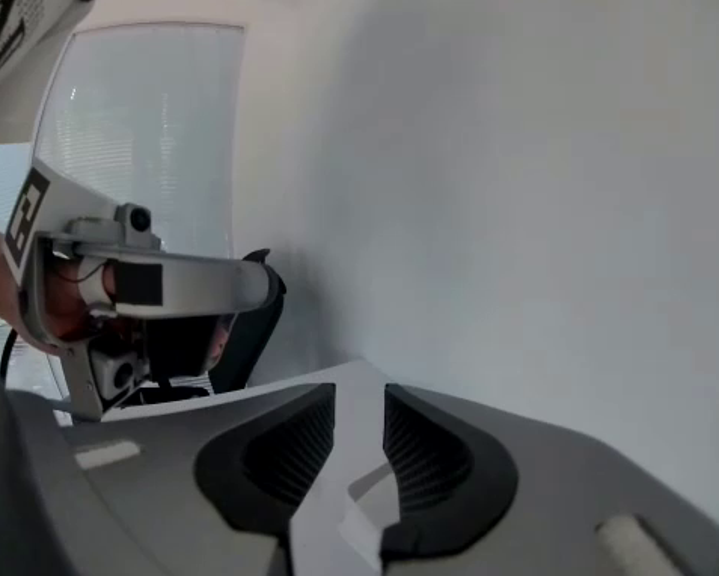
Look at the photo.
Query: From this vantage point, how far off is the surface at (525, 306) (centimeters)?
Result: 24.6 cm.
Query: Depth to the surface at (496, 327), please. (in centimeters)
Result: 28.1 cm.
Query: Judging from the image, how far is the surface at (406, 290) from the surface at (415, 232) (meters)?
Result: 0.104 m.
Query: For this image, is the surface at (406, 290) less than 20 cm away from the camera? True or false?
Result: False.
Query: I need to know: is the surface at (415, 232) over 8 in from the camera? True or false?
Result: True.
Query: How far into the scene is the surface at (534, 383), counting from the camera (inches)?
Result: 9.6 in.
